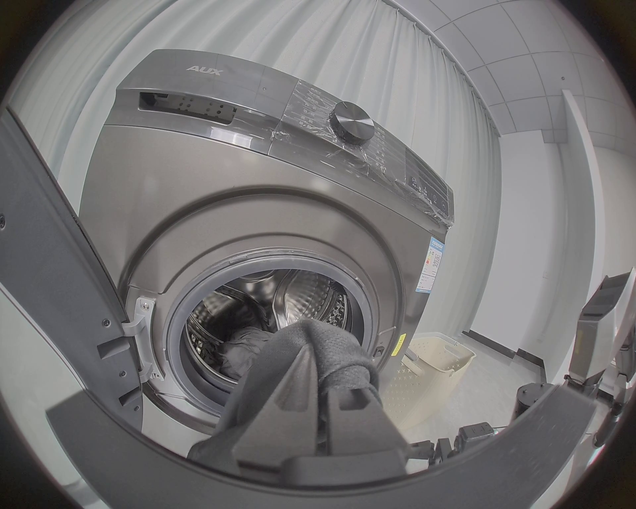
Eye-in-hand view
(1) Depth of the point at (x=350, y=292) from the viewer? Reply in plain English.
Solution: That's 10.0 inches.
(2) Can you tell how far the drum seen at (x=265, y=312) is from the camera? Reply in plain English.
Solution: It's roughly 19.9 inches from the lens.
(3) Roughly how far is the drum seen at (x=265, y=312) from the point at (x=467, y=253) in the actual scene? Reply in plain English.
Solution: Estimated: 65.4 inches.
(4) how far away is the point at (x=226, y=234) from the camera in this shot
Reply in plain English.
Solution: It's 6.8 inches away.
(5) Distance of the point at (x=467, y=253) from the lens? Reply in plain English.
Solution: The depth is 48.3 inches.
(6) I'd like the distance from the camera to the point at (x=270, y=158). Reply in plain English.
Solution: Approximately 6.5 inches.
